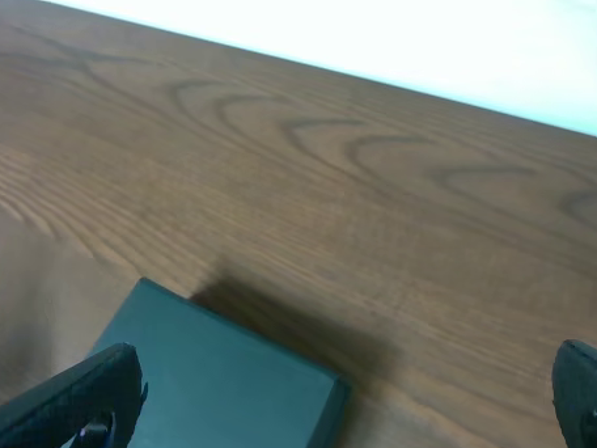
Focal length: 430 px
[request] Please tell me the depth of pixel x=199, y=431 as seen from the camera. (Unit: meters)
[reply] 0.324
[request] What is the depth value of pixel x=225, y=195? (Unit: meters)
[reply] 0.518
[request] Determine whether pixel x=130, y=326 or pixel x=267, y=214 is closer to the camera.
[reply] pixel x=130, y=326
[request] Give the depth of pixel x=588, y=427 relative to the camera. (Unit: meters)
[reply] 0.078
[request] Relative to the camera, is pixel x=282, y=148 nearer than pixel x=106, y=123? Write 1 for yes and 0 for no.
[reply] 1
